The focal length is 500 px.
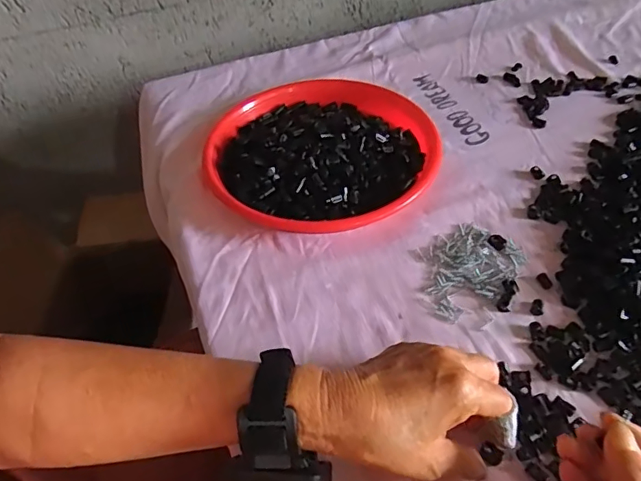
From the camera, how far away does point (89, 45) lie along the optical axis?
2.684ft

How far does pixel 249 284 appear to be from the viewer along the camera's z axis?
0.463 meters

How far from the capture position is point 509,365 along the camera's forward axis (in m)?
0.393

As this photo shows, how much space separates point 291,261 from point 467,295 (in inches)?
6.42

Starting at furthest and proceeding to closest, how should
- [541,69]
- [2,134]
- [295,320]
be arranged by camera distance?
[2,134] → [541,69] → [295,320]

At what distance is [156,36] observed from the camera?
0.847 meters

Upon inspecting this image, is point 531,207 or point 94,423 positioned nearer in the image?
point 94,423

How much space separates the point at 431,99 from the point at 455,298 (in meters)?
0.306

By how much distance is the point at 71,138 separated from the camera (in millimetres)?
912

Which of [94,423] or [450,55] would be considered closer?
[94,423]

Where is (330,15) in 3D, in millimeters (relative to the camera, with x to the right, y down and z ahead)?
(18, -424, 942)

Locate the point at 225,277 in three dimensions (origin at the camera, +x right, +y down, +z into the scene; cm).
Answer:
(-9.0, 3.5, 46.9)

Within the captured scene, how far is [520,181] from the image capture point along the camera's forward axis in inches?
20.94

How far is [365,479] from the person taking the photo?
0.339 metres

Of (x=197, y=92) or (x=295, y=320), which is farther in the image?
(x=197, y=92)

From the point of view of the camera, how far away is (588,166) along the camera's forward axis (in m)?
0.534

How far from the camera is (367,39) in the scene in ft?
2.429

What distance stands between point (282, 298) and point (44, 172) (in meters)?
0.711

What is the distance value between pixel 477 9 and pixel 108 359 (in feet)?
2.452

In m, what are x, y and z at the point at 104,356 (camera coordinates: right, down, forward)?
(-0.136, 0.073, 0.311)

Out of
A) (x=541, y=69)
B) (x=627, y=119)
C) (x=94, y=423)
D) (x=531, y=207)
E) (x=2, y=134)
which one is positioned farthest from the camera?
(x=2, y=134)

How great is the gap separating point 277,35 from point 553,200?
0.638 metres

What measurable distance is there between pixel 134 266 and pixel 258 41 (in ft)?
1.570
